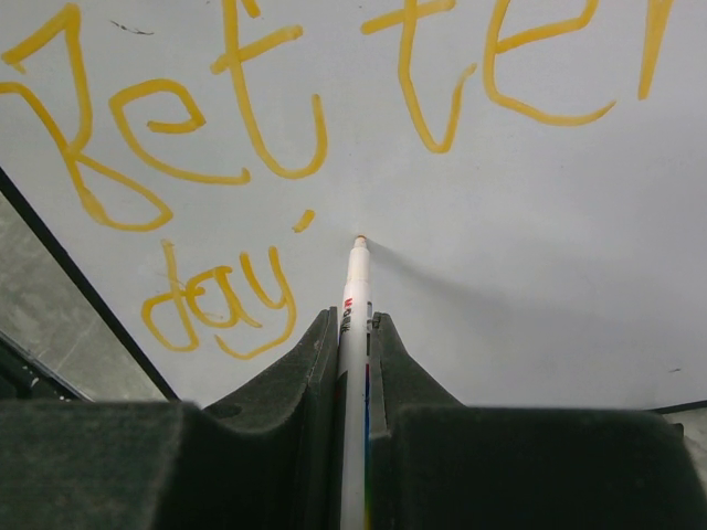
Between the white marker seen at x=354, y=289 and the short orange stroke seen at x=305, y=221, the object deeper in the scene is the short orange stroke.
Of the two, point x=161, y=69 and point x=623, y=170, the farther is point x=623, y=170.
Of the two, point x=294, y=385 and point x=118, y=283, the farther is point x=118, y=283.
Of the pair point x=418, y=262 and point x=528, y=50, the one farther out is point x=418, y=262.
